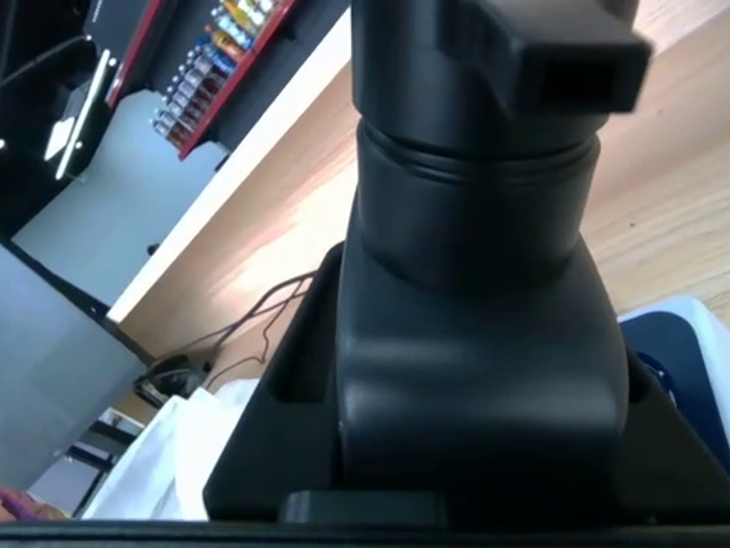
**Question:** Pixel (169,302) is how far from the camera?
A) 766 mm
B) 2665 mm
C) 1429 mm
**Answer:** A

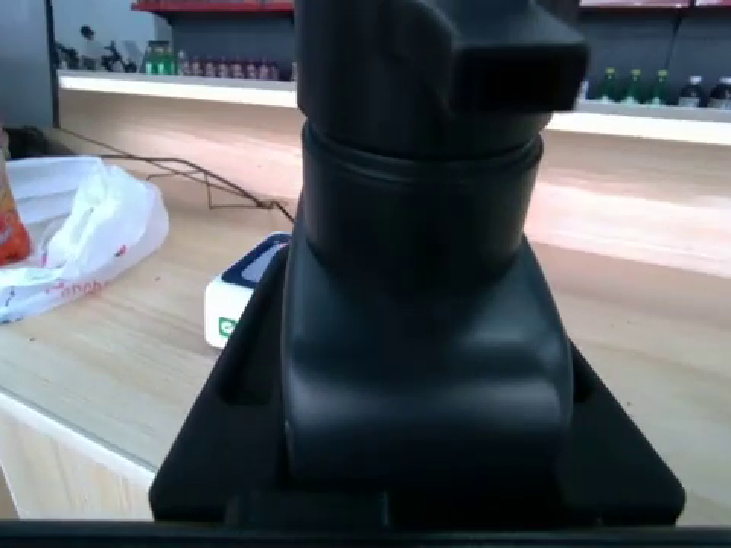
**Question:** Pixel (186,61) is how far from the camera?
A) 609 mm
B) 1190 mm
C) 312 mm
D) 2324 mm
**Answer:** D

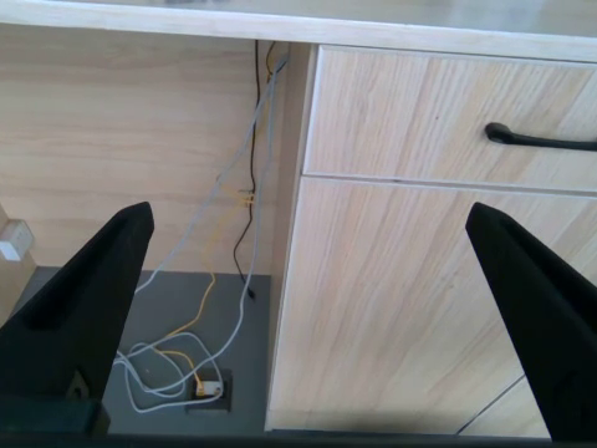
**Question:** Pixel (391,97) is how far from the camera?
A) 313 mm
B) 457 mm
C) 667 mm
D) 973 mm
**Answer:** A

